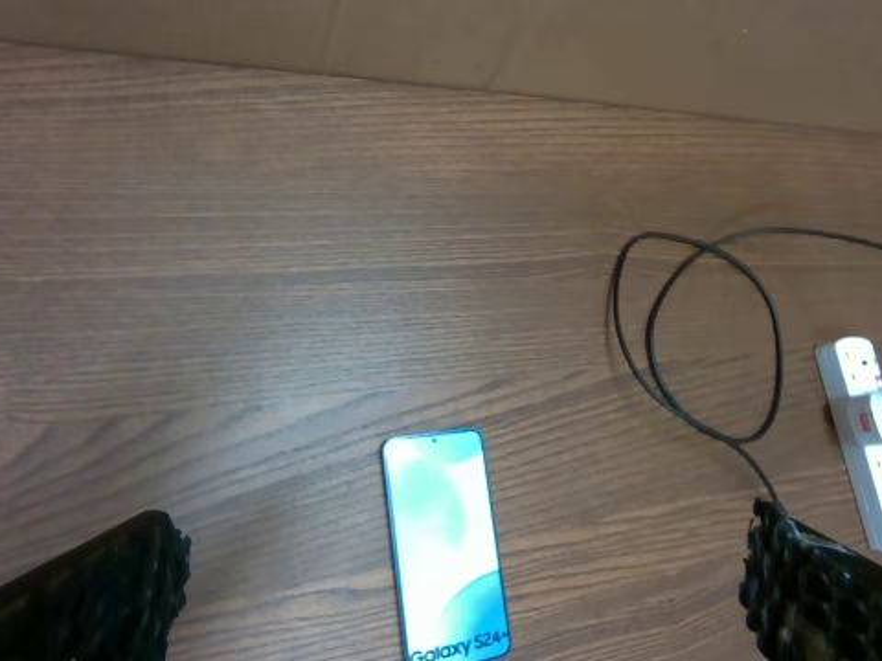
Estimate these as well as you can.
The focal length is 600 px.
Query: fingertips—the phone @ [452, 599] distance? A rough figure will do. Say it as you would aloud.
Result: Thirty-five centimetres.
